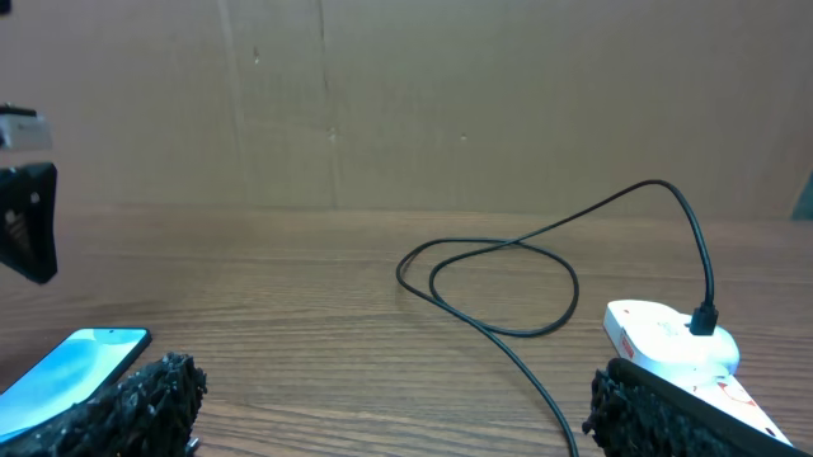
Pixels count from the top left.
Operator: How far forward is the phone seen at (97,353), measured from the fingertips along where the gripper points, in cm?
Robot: Approx. 20 cm
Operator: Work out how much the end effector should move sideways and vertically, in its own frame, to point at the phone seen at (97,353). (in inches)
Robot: 10 in to the left / 7 in down
